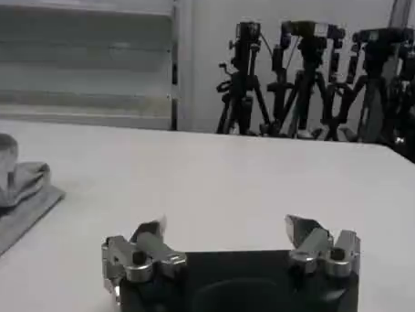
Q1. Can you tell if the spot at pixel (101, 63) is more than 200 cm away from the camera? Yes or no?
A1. no

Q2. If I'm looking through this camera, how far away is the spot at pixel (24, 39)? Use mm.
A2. 1313 mm

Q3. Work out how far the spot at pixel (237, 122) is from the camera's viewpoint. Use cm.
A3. 111.6 cm

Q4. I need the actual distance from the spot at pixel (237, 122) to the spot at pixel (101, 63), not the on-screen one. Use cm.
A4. 68.0 cm

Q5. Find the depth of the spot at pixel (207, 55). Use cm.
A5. 149.2 cm

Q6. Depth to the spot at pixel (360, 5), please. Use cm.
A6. 148.2 cm

